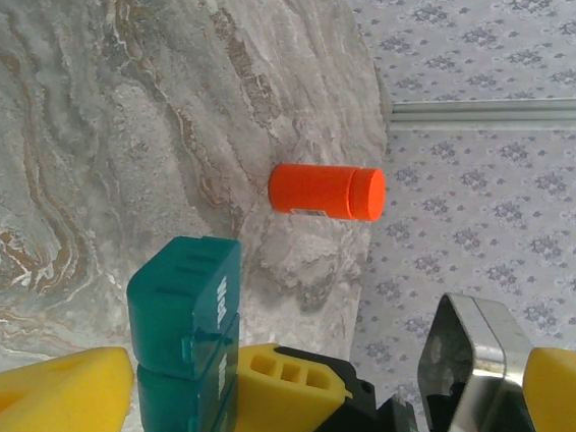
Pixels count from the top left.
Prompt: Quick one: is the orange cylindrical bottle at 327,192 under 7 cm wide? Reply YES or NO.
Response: YES

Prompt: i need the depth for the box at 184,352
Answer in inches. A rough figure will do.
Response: About 4 in

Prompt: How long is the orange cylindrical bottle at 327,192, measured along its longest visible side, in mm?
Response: About 119 mm

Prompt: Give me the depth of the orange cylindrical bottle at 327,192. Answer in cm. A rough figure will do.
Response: About 38 cm

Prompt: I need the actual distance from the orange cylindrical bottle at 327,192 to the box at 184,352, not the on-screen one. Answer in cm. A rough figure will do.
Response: About 29 cm

